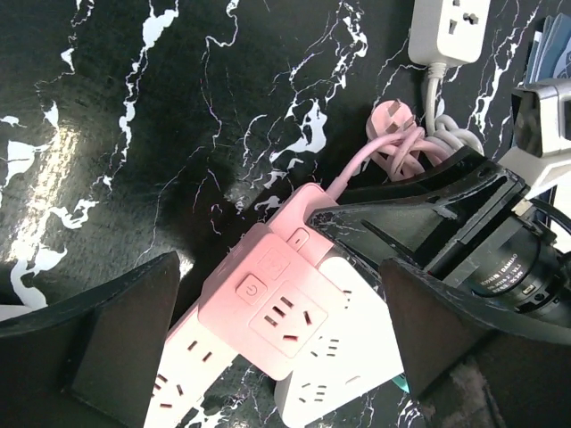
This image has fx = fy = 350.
Which border of the image, left or right, is farther from the white plug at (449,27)?
(A) left
(B) right
(A) left
Shove the white plug away from the white triangular socket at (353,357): does it go left or right in this picture?
(A) left
(B) right
(B) right
If the picture loses rows of pixels from its top, does the white triangular socket outlast the white plug?
(A) yes
(B) no
(A) yes
